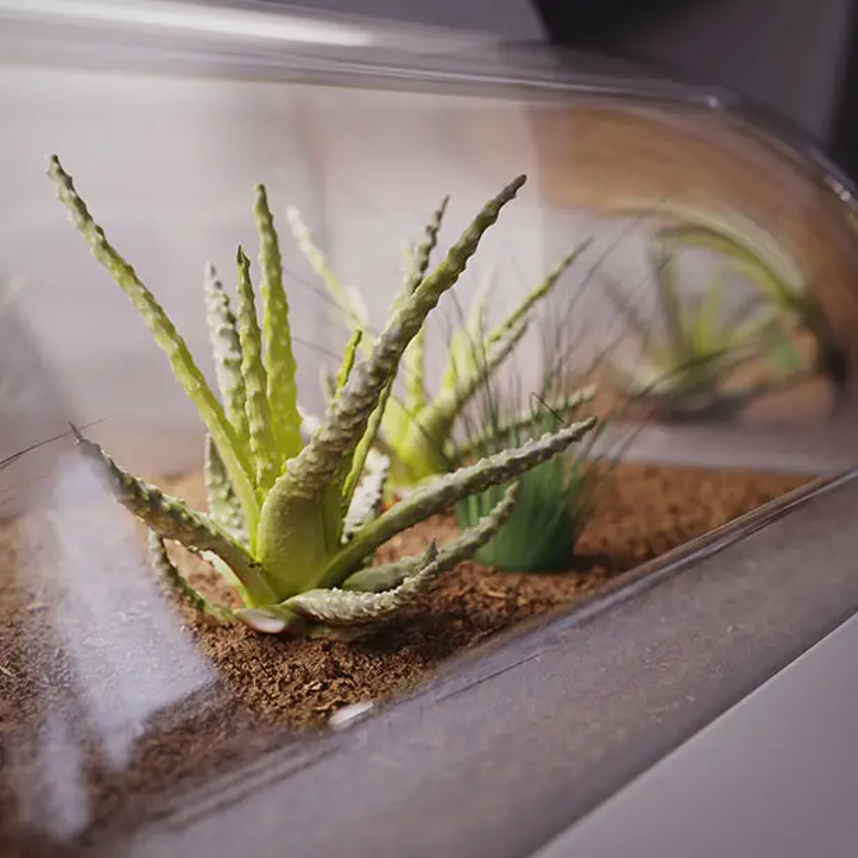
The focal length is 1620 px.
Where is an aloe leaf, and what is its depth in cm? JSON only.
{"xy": [350, 423], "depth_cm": 40.4}
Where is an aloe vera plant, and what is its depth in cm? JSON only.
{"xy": [296, 476], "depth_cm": 42.1}
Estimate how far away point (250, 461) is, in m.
0.450
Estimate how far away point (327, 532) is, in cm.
44.8
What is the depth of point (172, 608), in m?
0.434
